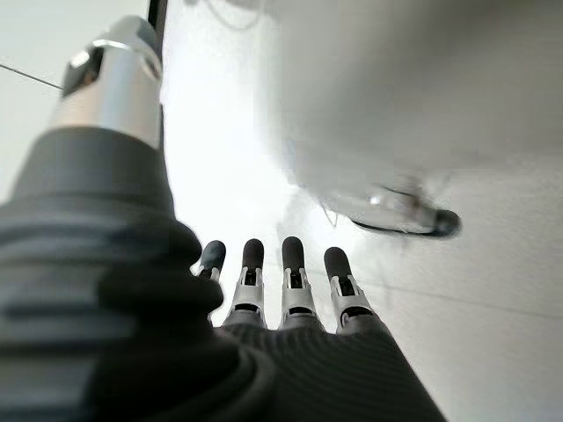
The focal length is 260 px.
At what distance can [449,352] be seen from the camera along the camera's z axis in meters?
0.52

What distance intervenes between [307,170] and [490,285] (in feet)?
1.38

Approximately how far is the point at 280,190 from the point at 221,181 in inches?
5.80

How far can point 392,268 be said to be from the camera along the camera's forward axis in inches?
21.15

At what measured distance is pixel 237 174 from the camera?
0.62 meters

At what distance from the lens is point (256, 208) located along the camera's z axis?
0.62 meters

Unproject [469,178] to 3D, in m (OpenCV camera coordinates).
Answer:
(0.403, -0.068, 0.491)

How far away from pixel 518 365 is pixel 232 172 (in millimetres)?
702

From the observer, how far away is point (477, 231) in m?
0.49

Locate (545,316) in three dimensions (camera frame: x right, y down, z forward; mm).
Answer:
(541, 191, 467)

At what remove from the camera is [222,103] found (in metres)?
0.61

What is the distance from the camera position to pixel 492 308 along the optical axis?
1.624ft

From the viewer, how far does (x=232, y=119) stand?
611 mm

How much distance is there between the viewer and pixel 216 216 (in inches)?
25.38

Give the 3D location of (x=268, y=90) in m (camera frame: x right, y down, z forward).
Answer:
(0.024, -0.280, 0.584)

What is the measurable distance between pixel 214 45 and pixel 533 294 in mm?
838

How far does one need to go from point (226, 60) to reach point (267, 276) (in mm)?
517

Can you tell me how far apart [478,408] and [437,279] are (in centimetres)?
27.5
